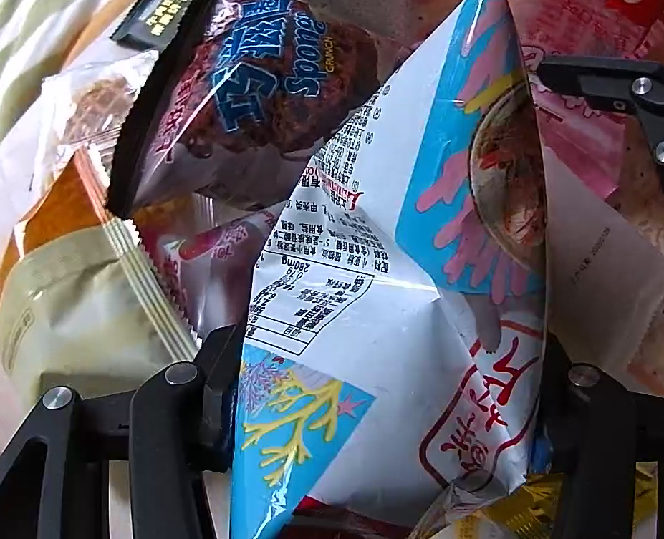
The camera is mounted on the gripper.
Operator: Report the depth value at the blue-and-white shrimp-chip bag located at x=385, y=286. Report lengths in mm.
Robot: Around 80 millimetres
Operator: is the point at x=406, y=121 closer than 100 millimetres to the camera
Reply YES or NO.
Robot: YES
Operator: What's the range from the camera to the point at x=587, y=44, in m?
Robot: Around 0.139 metres
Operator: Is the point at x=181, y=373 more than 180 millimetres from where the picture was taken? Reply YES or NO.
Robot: NO
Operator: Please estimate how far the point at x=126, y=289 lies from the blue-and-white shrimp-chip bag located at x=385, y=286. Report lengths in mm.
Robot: Around 98 millimetres
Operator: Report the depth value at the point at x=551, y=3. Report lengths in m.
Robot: Around 0.133 metres
